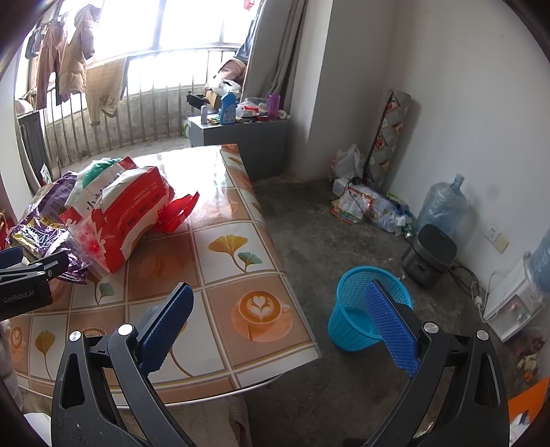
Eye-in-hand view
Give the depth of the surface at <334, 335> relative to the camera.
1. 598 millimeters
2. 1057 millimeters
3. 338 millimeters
1.
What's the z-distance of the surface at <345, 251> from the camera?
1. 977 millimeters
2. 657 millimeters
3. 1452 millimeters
1.
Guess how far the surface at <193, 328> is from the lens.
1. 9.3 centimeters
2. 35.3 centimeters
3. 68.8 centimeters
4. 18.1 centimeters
4.
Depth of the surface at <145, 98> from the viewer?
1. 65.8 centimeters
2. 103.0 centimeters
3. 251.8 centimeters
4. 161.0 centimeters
4.
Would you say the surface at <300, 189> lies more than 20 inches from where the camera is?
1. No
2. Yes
2.
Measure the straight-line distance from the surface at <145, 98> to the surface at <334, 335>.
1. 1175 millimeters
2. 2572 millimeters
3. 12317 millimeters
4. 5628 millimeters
2.
